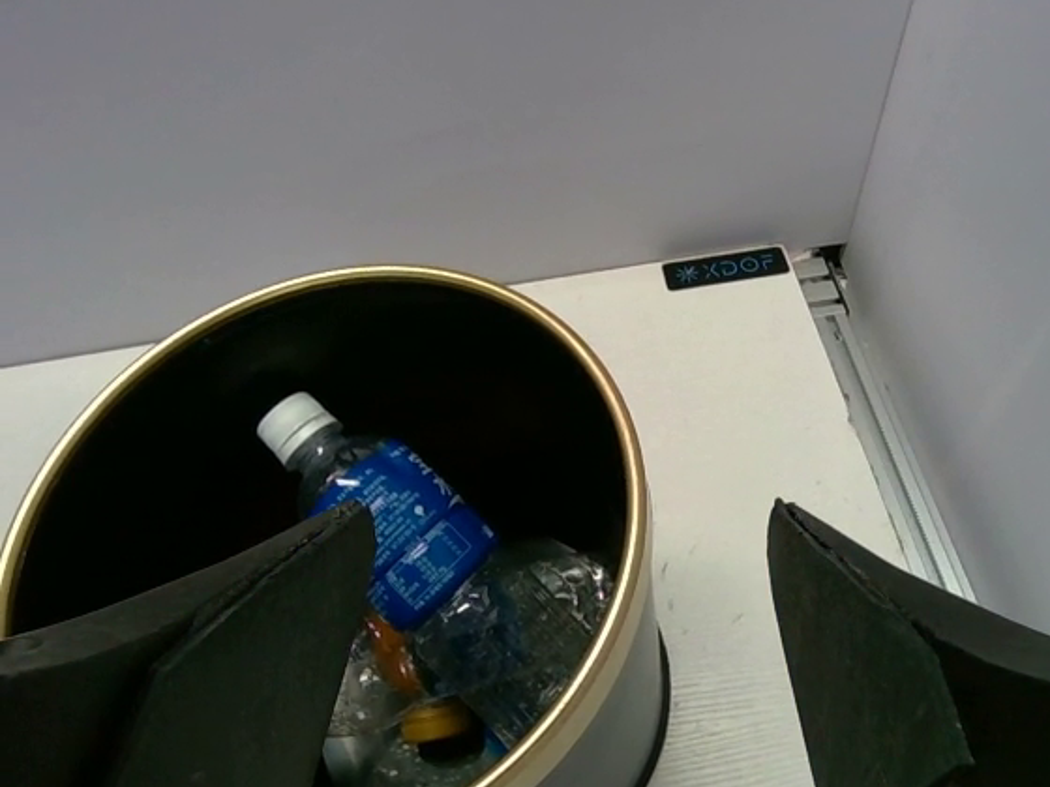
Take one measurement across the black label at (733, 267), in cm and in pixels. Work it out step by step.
Physical size ≈ 11.2 cm
Edges: (663, 278), (786, 259)
Size in pixels = √((786 − 663)² + (278 − 259)²) = 124 px
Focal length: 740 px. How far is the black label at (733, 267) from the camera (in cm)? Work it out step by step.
Distance = focal length × physical size ÷ size in pixels = 740 × 11.2 ÷ 124 = 66.8 cm
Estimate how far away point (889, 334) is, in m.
0.614
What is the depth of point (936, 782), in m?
0.077
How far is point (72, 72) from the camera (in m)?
0.460
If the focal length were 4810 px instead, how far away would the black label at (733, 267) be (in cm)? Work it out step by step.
Distance = focal length × physical size ÷ size in pixels = 4810 × 11.2 ÷ 124 = 434.5 cm
